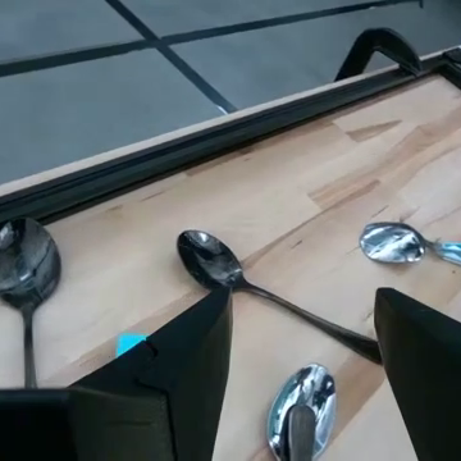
- Looking across the image horizontally, which side of the silver spoon located at (x=307, y=389) are the gripper fingers on?
- Left.
- Does a forward translation of 0.05 metres carry the gripper's fingertips past the point level with the silver spoon located at (x=307, y=389)?
- No.
- If the gripper moves right, does it get farther from the dark shiny spoon located at (x=208, y=258)?
- Yes.
- In the image, which vertical direction moves the gripper toward the silver spoon located at (x=307, y=389)?
- Down.
- In the image, should the silver spoon located at (x=307, y=389) move up or down to reach the dark shiny spoon located at (x=208, y=258)?
- Up.
- Hey, if I nudge the gripper 0.27 metres forward, are the fingertips going to end up past the dark shiny spoon located at (x=208, y=258)?
- Yes.
